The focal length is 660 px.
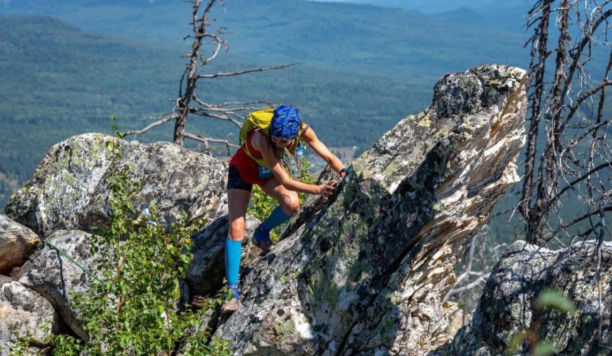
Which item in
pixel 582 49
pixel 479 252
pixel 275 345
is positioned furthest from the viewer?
pixel 479 252

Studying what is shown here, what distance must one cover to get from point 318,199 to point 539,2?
719 cm

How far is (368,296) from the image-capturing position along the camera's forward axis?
8250 mm

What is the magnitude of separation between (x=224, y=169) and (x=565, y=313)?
19.8 ft

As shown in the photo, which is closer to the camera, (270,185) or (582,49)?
(582,49)

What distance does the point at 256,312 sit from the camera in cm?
849

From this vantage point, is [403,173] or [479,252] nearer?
[403,173]

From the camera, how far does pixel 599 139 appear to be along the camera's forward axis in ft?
21.9

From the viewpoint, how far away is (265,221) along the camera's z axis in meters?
9.64

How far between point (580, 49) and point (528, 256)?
2331 mm

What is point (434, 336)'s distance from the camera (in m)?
8.90

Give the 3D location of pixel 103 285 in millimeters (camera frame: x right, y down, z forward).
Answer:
(-2322, 1232, 7581)

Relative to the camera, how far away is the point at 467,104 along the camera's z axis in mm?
8374

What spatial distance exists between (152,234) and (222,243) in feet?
7.23

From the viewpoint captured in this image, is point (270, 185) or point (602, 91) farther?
point (270, 185)

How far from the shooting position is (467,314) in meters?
21.5

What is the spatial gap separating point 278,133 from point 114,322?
9.64ft

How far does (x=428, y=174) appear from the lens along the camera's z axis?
7.66 m

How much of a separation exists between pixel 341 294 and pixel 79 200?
190 inches

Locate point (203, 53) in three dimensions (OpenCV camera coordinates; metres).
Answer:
(-2.83, -3.43, 18.19)

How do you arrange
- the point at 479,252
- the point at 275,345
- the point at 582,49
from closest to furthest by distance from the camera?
the point at 582,49 < the point at 275,345 < the point at 479,252

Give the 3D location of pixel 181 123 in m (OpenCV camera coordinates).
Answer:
(-3.36, -1.49, 17.92)

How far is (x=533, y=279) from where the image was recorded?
7.18 meters
